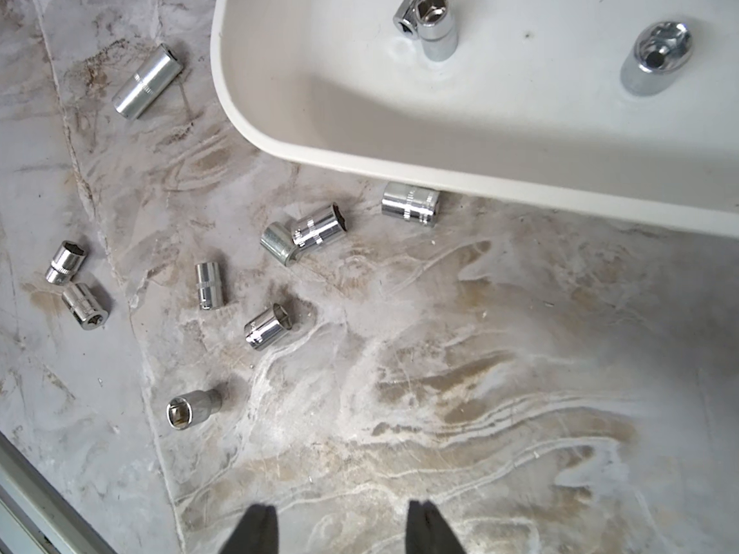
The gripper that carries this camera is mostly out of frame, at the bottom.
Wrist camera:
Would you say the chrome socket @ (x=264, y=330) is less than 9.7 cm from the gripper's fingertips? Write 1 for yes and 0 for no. 0
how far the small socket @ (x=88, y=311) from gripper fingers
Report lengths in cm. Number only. 24.2
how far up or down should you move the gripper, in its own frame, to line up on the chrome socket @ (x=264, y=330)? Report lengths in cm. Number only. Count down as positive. 3.6
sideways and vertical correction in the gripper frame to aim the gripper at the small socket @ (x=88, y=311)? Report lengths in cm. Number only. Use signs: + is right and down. [-16.3, 5.1]
